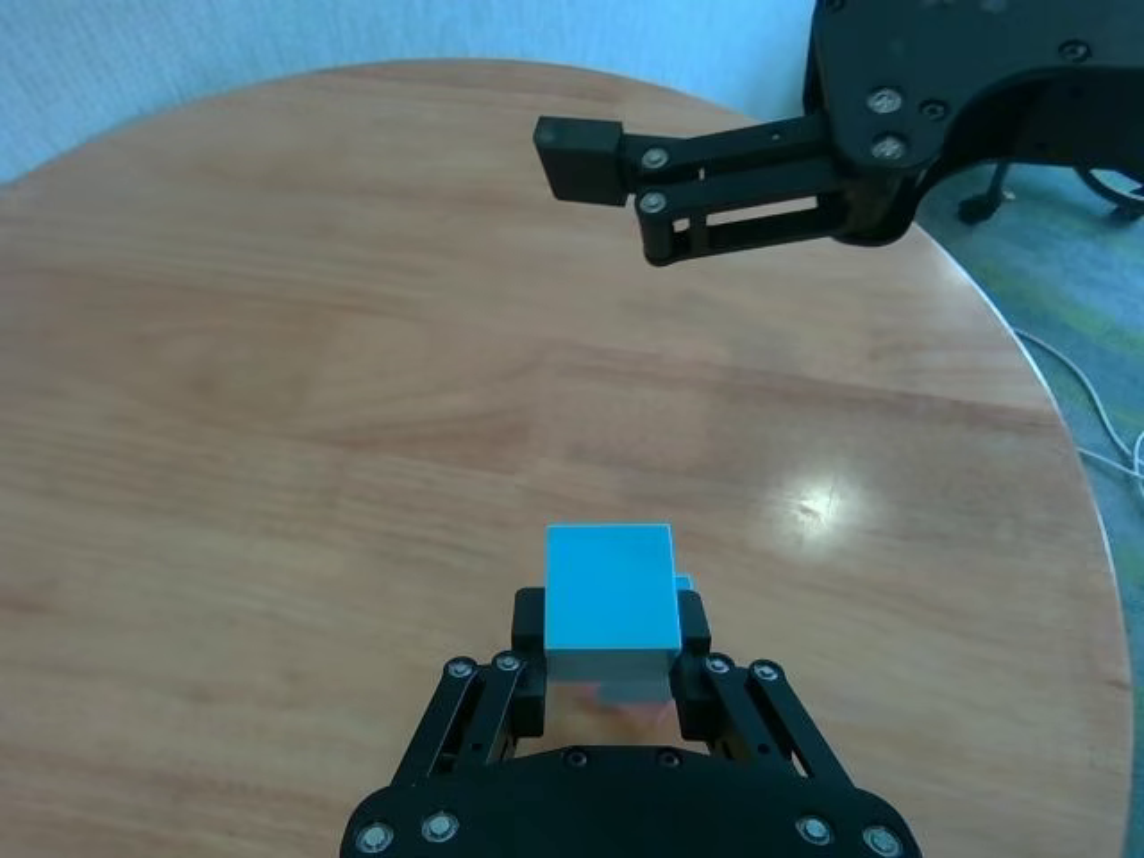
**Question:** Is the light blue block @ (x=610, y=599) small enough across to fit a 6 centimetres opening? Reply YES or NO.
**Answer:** YES

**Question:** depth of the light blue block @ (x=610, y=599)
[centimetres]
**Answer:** 15.8 centimetres.

